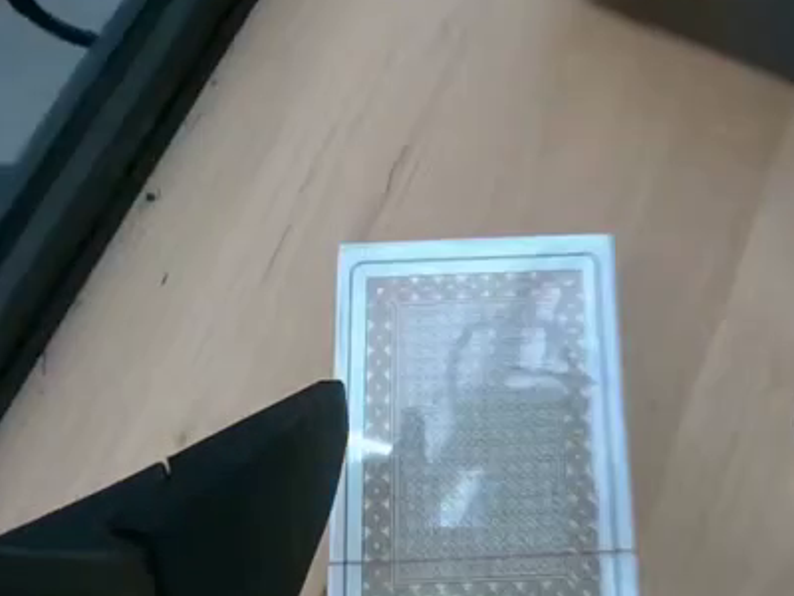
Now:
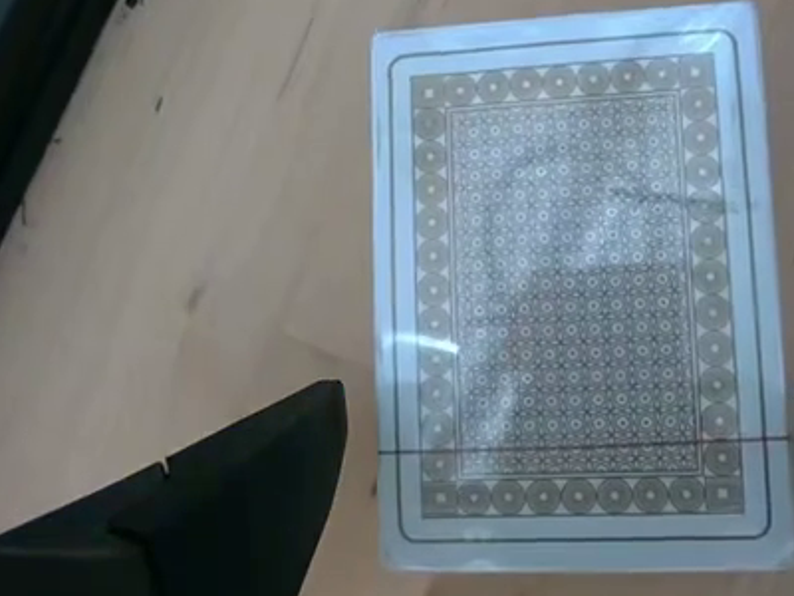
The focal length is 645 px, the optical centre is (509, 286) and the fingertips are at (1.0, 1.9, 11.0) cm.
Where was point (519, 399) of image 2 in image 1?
[438, 521]
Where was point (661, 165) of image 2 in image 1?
[545, 349]
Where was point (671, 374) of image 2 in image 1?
[549, 503]
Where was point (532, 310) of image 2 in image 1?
[450, 454]
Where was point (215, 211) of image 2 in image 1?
[205, 365]
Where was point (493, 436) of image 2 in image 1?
[417, 550]
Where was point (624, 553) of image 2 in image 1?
out of view
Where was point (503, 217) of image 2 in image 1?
[430, 384]
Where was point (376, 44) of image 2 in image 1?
[342, 252]
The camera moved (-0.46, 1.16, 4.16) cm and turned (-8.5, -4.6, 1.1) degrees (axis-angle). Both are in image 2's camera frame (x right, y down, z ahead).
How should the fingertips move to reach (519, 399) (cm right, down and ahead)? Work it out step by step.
In image 1: (438, 521)
Lens distortion: small
Without the rotation = (438, 521) rotated by (8.5, 4.6, -1.1) degrees = (495, 417)
Shift in x = 495 - 519 = -24 px
Pixels from centre = 495 - 509 = -14 px
Depth = (focal length × move right - pixels from centre × move ahead) / shift = (645 × (-0.46) - (-14) × 4.16) / (-24) = (-296.7 - (-58.24)) / (-24) = -238.46 / (-24) = 9.9 cm
Right of the camera = (x - centre x) × depth / focal length = (519 - 509) × 9.9 / 645 = 0.2 cm
Down from the camera = (y - centre y) × depth / focal length = (399 - 286) × 9.9 / 645 = 1.7 cm
From the fingertips = (right, down, depth) - fingertips = (0.2, 1.7, 9.9) - (1.0, 1.9, 11.0) = (-0.8, -0.2, -1.1) cm
Between the fingers? yes
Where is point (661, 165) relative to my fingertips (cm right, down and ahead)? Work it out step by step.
In image 1: (545, 349)
Lens distortion: small
Without the rotation = (545, 349) rotated by (8.5, 4.6, -1.1) degrees = (597, 252)
Shift in y = 252 - 165 = 87 px
Pixels from centre = 252 - 286 = -34 px
Depth = (focal length × move down - pixels from centre × move ahead) / shift = (645 × 1.16 - (-34) × 4.16) / 87 = (748.2 - (-141.44)) / 87 = 889.64 / 87 = 10.2 cm
Right of the camera = (x - centre x) × depth / focal length = (661 - 509) × 10.2 / 645 = 2.4 cm
Down from the camera = (y - centre y) × depth / focal length = (165 - 286) × 10.2 / 645 = -1.9 cm
From the fingertips = (right, down, depth) - fingertips = (2.4, -1.9, 10.2) - (1.0, 1.9, 11.0) = (1.4, -3.8, -0.8) cm
Between the fingers? no
